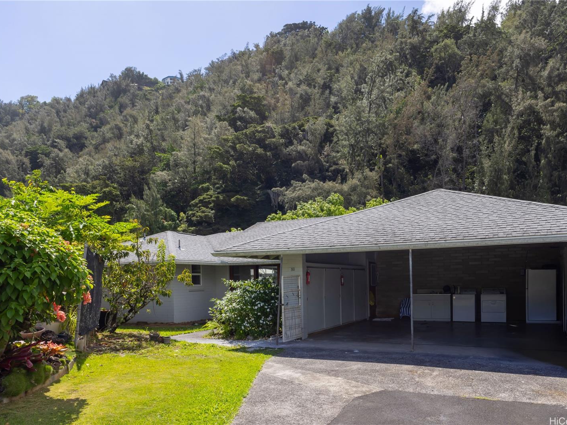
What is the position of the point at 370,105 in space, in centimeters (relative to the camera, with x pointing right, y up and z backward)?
(833, 1021, -4477)

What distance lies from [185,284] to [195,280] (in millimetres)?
4235

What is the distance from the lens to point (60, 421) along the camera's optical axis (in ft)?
18.5

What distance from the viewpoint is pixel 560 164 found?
29536 millimetres

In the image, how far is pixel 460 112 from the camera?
36.4 m

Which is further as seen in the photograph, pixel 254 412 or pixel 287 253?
pixel 287 253

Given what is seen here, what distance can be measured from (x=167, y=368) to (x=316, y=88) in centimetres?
5481

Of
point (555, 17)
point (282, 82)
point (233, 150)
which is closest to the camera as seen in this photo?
point (555, 17)

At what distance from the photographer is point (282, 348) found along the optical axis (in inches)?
421

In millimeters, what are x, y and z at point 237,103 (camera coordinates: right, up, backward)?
(-5431, 12818, -55352)

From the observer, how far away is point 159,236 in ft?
67.1

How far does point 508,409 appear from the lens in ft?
19.6

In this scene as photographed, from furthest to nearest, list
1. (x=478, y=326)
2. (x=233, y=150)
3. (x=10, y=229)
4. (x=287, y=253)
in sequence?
(x=233, y=150), (x=478, y=326), (x=287, y=253), (x=10, y=229)

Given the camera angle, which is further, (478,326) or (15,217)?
(478,326)

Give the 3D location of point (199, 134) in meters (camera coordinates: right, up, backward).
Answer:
(-9.49, 8.85, -53.21)

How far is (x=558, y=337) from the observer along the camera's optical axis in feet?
40.1

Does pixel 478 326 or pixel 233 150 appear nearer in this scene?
pixel 478 326

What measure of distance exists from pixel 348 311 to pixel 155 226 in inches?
1165

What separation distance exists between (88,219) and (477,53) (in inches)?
1718

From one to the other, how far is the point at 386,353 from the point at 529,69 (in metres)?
31.4

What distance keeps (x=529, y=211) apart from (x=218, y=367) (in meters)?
7.35

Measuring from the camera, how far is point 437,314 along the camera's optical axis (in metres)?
16.5

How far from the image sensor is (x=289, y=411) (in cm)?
609
